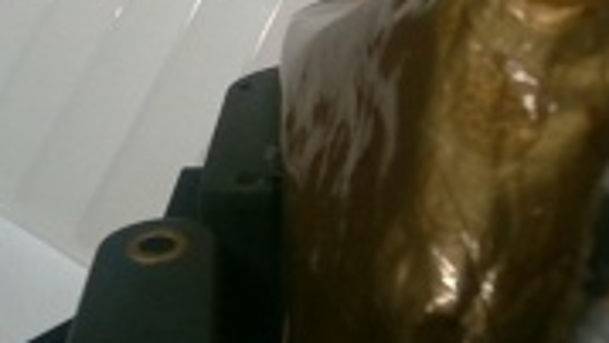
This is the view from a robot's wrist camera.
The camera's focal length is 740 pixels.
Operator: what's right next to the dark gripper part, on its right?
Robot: A shiny brown-gold wrapped item
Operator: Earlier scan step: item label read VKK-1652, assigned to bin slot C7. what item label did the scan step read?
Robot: The scan step read label VKK-1652.
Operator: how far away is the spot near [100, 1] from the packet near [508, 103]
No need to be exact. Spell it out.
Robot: Two hundred twenty-five millimetres.
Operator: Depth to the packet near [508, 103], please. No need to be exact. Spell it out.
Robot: Fifty-eight millimetres.
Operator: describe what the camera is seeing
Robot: A close-up, slightly blurry view of a shiny brown-gold wrapped item beside dark gripper parts, with a pale ridged surface behind them.
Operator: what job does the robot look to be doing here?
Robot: Gripping or handling a shiny package
